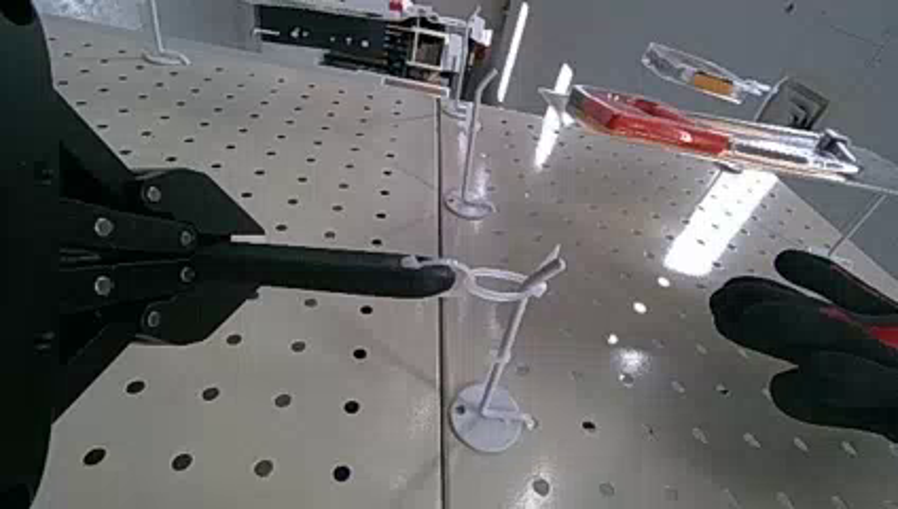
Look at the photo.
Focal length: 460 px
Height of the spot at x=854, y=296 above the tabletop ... 0.07m.
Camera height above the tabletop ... 0.18m.
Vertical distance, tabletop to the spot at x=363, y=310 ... 0.00m.
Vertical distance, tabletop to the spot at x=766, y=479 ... 0.00m.
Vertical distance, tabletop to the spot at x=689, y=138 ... 0.09m.
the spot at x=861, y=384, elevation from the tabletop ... 0.09m.
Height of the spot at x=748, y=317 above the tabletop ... 0.08m.
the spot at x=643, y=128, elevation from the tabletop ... 0.09m.
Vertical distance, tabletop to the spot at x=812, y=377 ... 0.08m.
